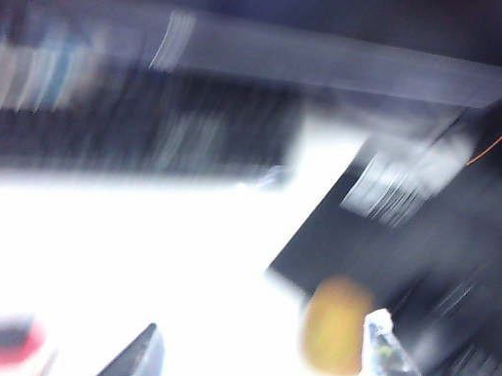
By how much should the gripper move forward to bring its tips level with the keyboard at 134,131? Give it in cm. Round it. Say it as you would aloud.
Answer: Thirty-three centimetres
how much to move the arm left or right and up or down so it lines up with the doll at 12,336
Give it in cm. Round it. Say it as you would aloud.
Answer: Left by nineteen centimetres, down by eighteen centimetres
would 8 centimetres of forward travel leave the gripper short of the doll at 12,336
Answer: Yes
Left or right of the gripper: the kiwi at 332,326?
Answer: Right
